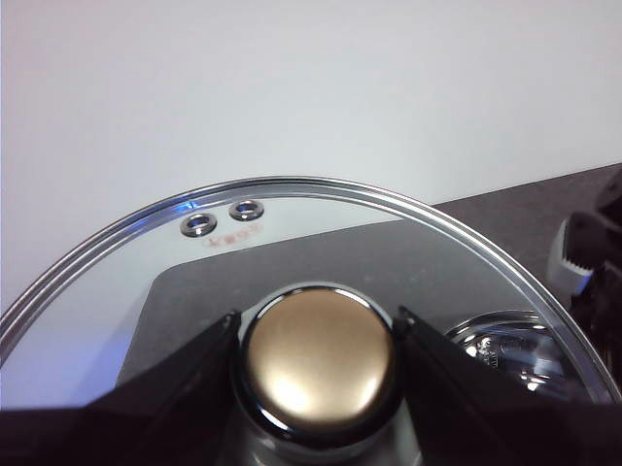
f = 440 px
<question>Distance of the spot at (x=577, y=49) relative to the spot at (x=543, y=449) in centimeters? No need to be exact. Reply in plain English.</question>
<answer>Taking depth into account, the spot at (x=543, y=449) and the spot at (x=577, y=49) are 99 cm apart.</answer>
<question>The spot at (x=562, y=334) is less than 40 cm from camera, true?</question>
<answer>Yes.</answer>
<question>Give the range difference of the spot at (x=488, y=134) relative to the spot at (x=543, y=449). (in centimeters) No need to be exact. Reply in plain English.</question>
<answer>The spot at (x=488, y=134) is farther from the camera than the spot at (x=543, y=449) by 84 cm.</answer>
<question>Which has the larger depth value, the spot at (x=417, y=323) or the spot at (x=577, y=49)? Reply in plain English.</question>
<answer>Between the spot at (x=417, y=323) and the spot at (x=577, y=49), the greater distance from the camera belongs to the spot at (x=577, y=49).</answer>
